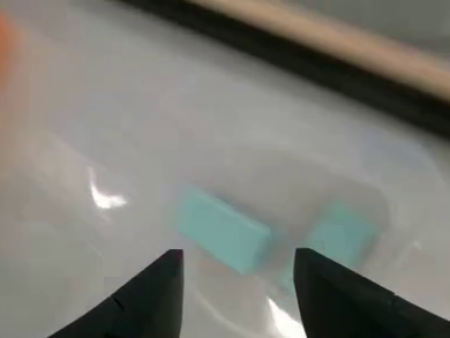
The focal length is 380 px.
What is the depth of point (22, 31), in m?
0.37
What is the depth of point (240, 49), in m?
0.28
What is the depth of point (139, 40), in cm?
31.7
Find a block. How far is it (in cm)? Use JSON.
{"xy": [229, 234], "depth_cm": 23.4}
